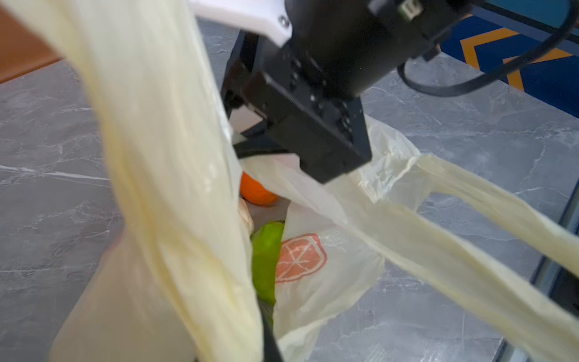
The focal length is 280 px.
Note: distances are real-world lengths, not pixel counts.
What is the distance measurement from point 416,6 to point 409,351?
30.3 centimetres

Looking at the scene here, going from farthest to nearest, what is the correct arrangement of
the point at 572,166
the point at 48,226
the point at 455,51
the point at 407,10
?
the point at 455,51
the point at 572,166
the point at 48,226
the point at 407,10

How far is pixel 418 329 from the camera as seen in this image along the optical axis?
0.324m

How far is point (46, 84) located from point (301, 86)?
52.6 centimetres

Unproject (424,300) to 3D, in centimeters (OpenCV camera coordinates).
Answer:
(13.7, 11.6, 34.0)

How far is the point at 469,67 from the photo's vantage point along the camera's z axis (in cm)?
59.6

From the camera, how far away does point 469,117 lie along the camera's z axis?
0.515 m

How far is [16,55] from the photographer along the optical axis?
0.410m

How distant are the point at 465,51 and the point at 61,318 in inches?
32.05

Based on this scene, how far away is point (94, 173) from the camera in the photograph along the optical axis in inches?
13.38

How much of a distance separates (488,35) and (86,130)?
762 mm

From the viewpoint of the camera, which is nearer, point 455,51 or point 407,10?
point 407,10

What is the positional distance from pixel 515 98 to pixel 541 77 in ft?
0.343

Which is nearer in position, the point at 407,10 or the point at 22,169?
the point at 407,10

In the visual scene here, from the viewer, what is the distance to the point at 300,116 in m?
0.112

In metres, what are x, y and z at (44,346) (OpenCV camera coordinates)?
(-0.233, 0.148, 0.243)

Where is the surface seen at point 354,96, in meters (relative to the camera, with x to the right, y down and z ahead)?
(0.029, -0.038, 0.137)

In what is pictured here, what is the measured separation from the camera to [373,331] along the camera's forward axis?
12.35 inches

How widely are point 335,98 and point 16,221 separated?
1.281 feet

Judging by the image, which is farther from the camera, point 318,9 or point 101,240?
point 101,240

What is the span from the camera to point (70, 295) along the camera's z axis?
26.6 centimetres

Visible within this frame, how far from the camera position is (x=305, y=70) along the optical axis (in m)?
0.122

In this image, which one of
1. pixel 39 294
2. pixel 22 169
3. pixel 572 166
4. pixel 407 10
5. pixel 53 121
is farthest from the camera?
pixel 572 166
